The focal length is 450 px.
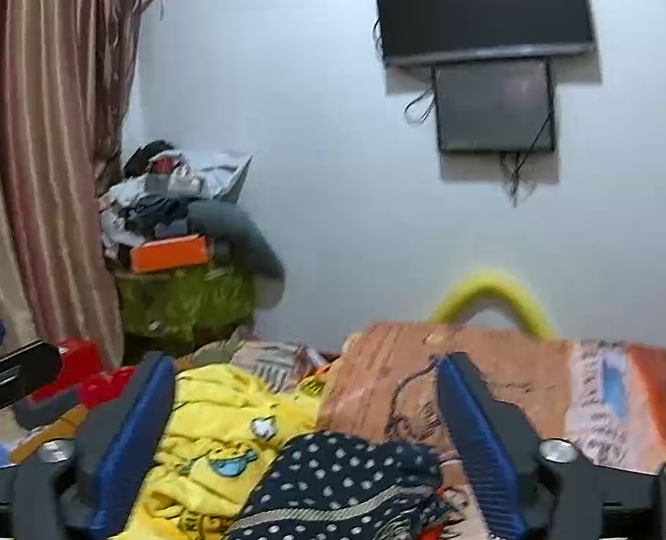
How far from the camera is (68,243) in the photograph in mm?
1646

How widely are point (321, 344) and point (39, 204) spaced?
1.325 meters

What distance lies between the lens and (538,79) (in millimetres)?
1199

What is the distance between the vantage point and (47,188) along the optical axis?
1566mm

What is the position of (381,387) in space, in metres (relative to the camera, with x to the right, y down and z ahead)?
(0.081, 0.193, 0.725)

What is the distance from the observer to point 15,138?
1.435 m

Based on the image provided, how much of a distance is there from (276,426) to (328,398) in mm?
101

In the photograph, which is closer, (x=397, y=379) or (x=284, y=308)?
(x=397, y=379)

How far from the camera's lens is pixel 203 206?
1.667 m

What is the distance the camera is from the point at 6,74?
135.3cm

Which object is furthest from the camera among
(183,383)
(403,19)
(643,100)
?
(403,19)

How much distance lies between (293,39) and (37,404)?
1569 mm

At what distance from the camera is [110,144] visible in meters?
1.945

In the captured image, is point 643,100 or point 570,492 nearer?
point 570,492

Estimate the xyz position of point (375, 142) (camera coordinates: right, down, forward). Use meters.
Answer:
(0.159, -0.460, 1.592)

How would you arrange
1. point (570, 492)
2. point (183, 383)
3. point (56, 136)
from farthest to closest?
point (56, 136)
point (183, 383)
point (570, 492)

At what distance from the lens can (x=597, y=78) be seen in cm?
117.3

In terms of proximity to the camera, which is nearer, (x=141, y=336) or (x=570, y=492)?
(x=570, y=492)

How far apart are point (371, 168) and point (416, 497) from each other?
1331 millimetres

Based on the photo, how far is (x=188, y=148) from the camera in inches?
79.33

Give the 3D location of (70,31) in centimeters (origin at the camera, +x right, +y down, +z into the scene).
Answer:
(-119.2, -109.0, 160.2)

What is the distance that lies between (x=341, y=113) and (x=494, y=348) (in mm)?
1127

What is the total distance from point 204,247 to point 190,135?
28.06 inches
